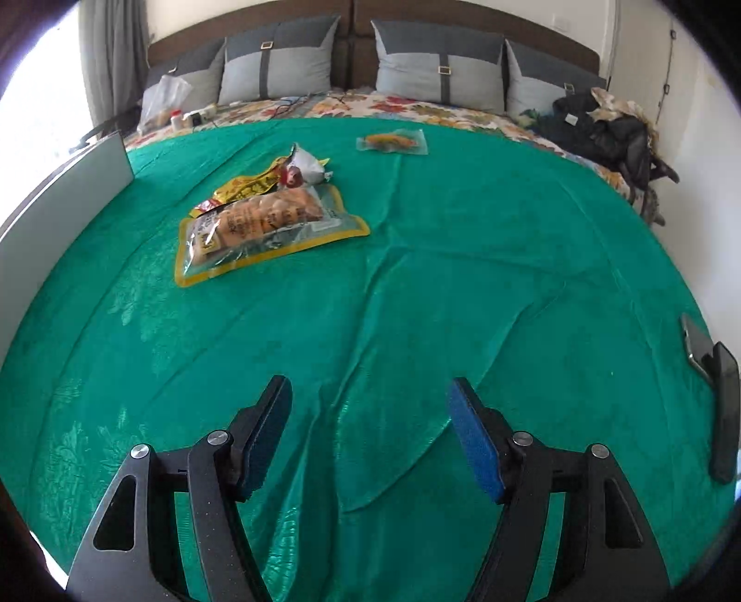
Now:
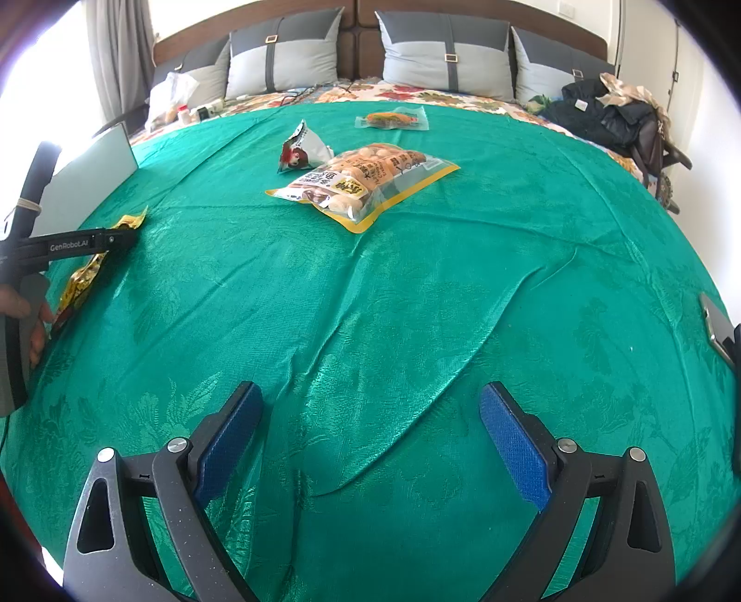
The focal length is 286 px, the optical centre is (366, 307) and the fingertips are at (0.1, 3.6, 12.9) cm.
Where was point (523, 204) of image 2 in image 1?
[517, 236]
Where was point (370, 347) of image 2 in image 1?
[388, 380]
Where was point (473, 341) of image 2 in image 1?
[476, 374]
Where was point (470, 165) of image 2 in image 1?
[468, 194]
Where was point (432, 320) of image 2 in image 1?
[440, 355]
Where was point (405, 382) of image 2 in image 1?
[420, 412]
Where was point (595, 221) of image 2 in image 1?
[583, 250]
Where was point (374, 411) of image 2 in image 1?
[396, 437]
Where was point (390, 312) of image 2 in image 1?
[403, 348]
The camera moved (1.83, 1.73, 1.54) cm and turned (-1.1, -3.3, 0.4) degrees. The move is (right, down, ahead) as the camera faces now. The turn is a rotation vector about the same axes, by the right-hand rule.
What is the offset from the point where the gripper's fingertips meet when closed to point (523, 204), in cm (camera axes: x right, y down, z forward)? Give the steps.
In image 1: (517, 236)
Lens distortion: too large to triangulate
Estimated depth ≈ 20.5 cm
Right of the camera ≈ 13.2 cm
Down from the camera ≈ -8.7 cm
Offset = (right, down, depth) − fingertips = (13.2, -8.7, 20.5) − (0.1, 3.6, 12.9) = (13.1, -12.3, 7.6) cm
Would closing now pinch that exact spot? no
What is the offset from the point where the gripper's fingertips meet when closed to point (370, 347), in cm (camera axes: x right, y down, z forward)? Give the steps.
In image 1: (388, 380)
Lens distortion: small
Without the rotation = (388, 380) rotated by (1.1, 3.3, -0.4) degrees = (405, 374)
Parallax in x = 405 − 370 = 35 px
Pixels from centre = 405 − 366 = 39 px
Depth = (focal length × move right − pixels from centre × move ahead) / parallax = (286 × 1.83 − 39 × 1.54) / 35 = (523.38 − 60.06) / 35 = 463.32 / 35 = 13.2 cm
Right of the camera = (x − centre x) × depth / focal length = (370 − 366) × 13.2 / 286 = 0.2 cm
Down from the camera = (y − centre y) × depth / focal length = (347 − 307) × 13.2 / 286 = 1.8 cm
Offset = (right, down, depth) − fingertips = (0.2, 1.8, 13.2) − (0.1, 3.6, 12.9) = (0.1, -1.8, 0.3) cm
Would closing now pinch that exact spot? maybe
